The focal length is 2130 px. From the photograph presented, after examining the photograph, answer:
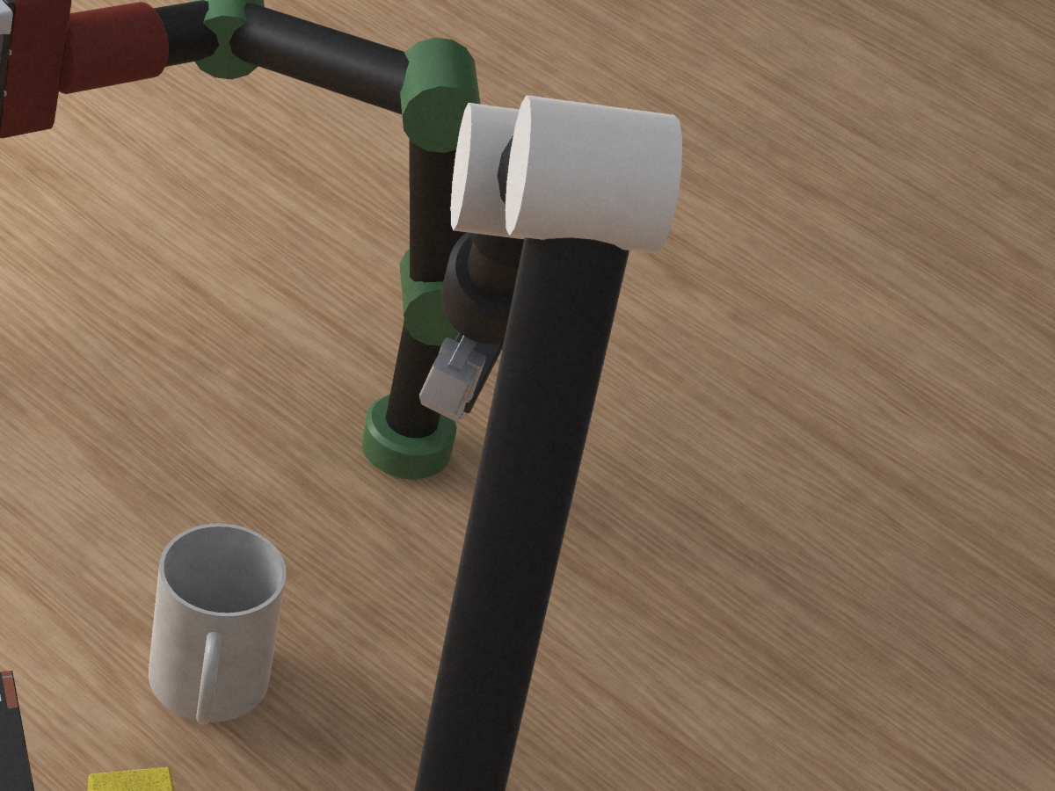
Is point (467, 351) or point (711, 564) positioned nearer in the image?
point (467, 351)

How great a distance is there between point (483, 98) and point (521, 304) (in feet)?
3.654

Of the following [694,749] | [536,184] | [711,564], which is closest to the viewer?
[536,184]

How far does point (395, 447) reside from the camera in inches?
67.23

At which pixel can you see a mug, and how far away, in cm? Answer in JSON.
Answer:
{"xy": [213, 646], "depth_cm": 143.4}

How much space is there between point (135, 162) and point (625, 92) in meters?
0.535

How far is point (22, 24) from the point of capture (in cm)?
147.6

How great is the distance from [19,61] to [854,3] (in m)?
1.225

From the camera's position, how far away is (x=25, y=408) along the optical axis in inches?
67.34

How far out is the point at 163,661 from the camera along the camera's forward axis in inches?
58.56

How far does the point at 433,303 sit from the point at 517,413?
0.517 metres

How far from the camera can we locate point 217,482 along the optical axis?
168.8 cm

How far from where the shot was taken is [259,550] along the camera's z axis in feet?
4.931

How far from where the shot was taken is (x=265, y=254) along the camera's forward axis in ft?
6.273

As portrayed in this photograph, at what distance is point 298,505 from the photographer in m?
1.686

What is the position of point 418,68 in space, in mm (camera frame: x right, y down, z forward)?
(-77, -231, 1502)

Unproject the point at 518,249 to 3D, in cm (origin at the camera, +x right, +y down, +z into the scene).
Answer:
(-0.5, -8.2, 118.9)

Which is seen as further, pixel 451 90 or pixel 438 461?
pixel 438 461
